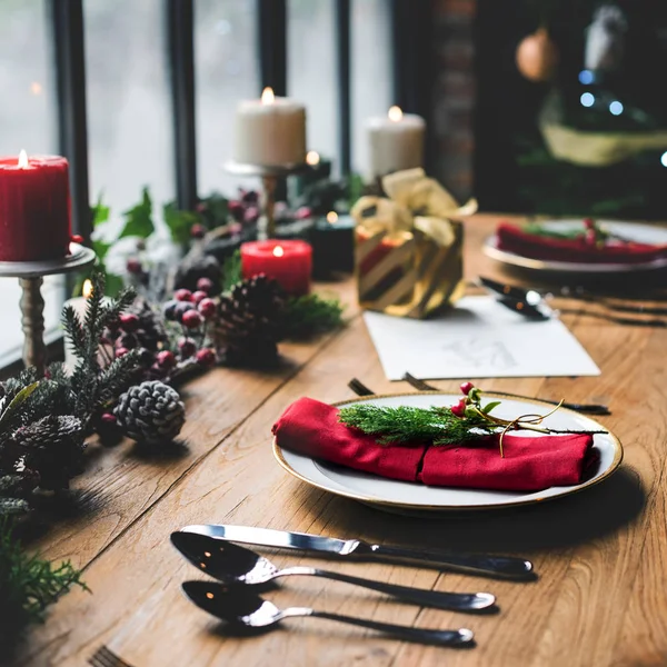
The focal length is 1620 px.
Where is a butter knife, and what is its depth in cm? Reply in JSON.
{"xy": [371, 551], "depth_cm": 105.4}
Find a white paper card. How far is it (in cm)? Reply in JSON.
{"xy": [477, 344], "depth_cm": 156.3}
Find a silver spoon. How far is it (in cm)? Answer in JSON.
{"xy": [265, 573], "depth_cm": 102.3}
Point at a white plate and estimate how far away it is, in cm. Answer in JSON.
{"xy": [444, 495], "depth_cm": 111.6}
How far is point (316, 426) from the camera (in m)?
1.170
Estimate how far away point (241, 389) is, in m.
1.410
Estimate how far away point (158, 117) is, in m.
1.909
